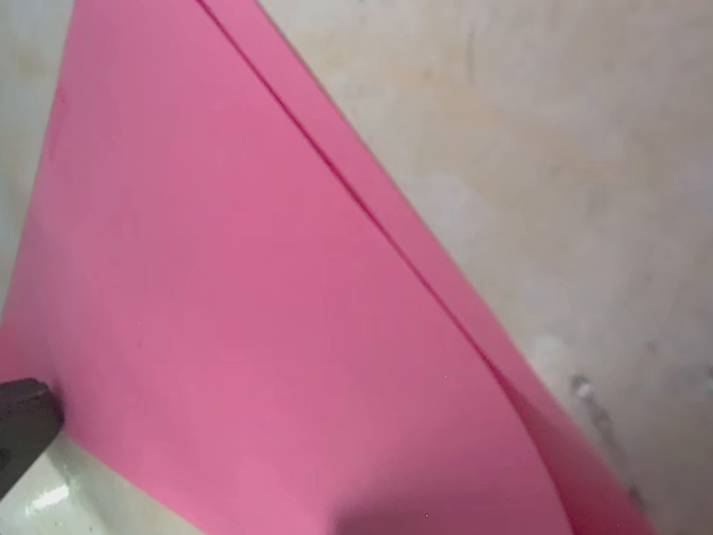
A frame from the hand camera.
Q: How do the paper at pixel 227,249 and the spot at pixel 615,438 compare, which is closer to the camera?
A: The spot at pixel 615,438.
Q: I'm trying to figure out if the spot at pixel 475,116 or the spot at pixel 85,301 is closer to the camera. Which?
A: The spot at pixel 475,116.
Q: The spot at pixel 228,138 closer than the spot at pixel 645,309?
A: Nope.
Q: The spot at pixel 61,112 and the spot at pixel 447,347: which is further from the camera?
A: The spot at pixel 61,112.
